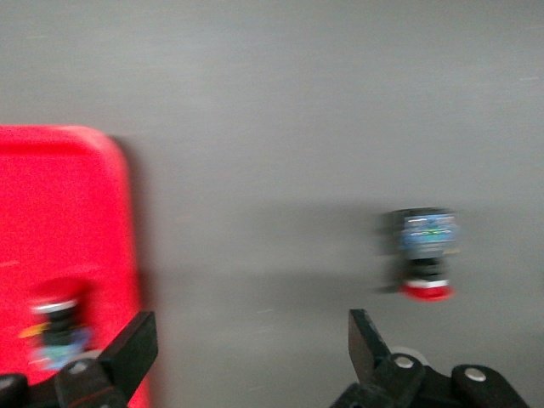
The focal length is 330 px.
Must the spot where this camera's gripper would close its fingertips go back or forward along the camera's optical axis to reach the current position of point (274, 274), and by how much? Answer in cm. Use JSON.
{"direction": "forward", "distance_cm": 14.9}

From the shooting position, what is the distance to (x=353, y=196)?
0.299 metres

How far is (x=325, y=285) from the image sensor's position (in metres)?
0.316

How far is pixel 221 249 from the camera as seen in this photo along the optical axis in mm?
308

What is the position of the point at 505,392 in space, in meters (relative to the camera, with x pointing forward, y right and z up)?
(0.090, 0.063, -0.051)

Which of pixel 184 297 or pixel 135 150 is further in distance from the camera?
pixel 184 297

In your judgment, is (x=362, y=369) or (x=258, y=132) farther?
(x=258, y=132)

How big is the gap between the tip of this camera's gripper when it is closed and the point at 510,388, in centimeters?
10.6

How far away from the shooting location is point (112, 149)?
0.891 feet

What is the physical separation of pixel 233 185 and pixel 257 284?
97mm

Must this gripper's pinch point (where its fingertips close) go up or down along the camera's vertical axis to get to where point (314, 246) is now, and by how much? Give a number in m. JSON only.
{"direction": "up", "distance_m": 0.026}

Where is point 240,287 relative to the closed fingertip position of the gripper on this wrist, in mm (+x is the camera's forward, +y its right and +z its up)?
(151, -23, -14)

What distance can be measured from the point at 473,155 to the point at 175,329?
1.060 feet

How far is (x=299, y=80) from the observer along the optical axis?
278mm

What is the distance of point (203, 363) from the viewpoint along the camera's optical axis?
332mm

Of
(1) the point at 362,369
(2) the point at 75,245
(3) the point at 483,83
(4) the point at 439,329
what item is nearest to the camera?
(1) the point at 362,369

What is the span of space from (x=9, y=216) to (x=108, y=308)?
0.399 feet

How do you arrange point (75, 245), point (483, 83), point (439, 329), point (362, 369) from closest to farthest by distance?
point (362, 369)
point (483, 83)
point (75, 245)
point (439, 329)

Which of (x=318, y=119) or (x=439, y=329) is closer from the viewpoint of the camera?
(x=318, y=119)

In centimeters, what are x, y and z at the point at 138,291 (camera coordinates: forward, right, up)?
(31.5, -13.0, -8.0)

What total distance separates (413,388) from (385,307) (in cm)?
24.3

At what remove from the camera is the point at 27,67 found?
0.274 m

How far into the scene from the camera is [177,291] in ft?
1.036

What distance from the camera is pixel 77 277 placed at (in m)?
0.311

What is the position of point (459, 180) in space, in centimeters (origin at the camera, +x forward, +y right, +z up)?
(29.7, 16.8, 2.5)

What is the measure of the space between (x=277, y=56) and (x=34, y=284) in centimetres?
30.9

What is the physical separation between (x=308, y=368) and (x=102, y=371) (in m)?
0.270
